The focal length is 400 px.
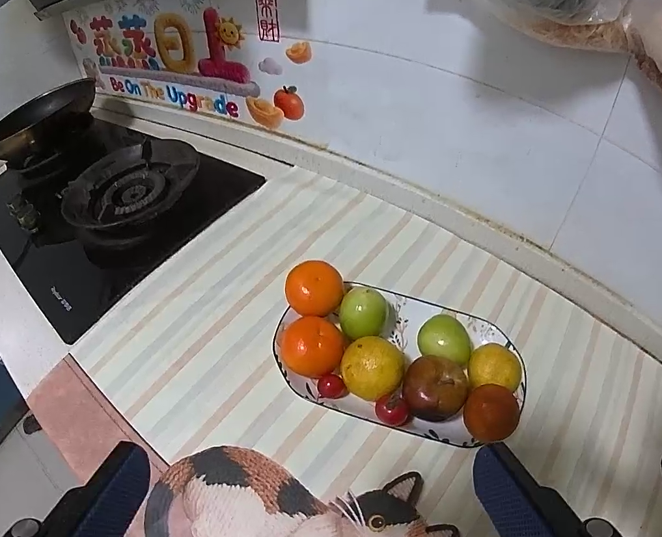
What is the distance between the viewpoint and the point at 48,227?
1.965 feet

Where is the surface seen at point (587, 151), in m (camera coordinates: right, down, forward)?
(0.290, -0.144, 0.375)

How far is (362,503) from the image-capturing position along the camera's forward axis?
0.33m

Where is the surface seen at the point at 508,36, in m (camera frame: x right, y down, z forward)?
(0.192, -0.259, 0.351)

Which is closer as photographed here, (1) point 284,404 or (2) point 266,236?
(1) point 284,404

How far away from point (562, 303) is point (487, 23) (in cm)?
37.3

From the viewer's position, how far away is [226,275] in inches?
20.30

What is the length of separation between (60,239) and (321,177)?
46.2 centimetres

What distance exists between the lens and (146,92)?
0.82 meters

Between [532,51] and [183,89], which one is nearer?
[532,51]

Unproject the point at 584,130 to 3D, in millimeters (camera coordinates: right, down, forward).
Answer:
(281, -164, 363)

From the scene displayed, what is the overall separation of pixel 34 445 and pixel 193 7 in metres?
1.44

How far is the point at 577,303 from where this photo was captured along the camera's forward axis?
1.618ft

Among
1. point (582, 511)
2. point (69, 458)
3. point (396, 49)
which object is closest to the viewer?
point (582, 511)

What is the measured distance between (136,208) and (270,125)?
0.27m

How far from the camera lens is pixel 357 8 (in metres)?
0.43

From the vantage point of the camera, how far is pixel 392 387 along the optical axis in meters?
0.36

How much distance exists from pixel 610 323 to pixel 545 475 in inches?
10.07

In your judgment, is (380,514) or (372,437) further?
(372,437)

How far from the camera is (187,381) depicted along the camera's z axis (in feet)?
1.35

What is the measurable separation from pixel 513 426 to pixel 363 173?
0.42m

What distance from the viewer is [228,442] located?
0.37 m

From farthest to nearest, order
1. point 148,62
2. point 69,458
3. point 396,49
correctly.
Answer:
point 148,62 > point 396,49 > point 69,458
